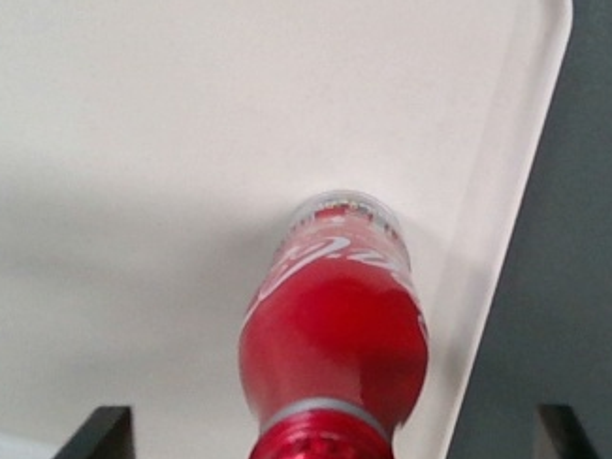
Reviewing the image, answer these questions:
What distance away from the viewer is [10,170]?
0.983 feet

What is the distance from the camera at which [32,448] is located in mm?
326

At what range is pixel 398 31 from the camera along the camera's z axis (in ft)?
0.921

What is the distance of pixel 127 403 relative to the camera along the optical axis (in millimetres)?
320

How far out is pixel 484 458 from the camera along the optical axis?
0.320m

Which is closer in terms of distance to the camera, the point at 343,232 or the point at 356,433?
the point at 356,433

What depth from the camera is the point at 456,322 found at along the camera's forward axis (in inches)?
12.05

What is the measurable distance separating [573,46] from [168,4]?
0.530 ft

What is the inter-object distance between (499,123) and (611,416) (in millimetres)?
140

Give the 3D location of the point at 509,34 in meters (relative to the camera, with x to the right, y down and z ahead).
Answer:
(0.081, -0.078, 0.279)

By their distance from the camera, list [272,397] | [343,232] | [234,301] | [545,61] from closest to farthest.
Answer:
[272,397], [343,232], [545,61], [234,301]

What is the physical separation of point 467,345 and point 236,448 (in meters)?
0.109

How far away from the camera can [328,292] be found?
0.615ft

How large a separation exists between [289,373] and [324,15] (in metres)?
0.160

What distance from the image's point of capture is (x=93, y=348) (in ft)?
1.033

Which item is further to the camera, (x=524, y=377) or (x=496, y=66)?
(x=524, y=377)

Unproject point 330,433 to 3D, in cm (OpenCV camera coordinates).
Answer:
(0.5, 3.9, 14.3)

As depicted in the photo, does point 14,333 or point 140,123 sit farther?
point 14,333

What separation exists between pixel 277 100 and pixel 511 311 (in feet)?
0.432

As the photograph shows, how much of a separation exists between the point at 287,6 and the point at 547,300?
0.162 metres

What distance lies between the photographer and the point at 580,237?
0.297m

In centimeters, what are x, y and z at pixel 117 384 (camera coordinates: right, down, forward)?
(-7.8, 6.5, 31.8)

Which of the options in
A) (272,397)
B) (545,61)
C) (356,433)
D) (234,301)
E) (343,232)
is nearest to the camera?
(356,433)
